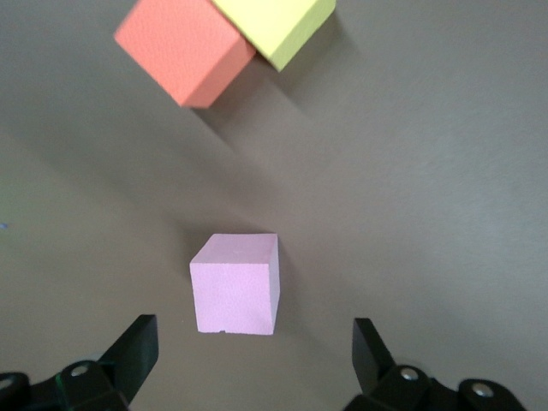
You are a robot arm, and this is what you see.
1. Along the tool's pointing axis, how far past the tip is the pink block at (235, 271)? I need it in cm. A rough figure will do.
~7 cm.
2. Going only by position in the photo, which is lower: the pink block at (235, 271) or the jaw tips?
The jaw tips.
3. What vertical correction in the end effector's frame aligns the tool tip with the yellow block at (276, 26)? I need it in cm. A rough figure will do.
Up by 17 cm.
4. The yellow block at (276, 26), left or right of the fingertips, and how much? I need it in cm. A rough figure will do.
Right by 1 cm.
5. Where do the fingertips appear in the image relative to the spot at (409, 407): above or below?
Above.
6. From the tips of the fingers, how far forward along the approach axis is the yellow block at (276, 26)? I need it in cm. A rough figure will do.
~5 cm.
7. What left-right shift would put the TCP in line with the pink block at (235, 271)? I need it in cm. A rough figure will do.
Left by 2 cm.
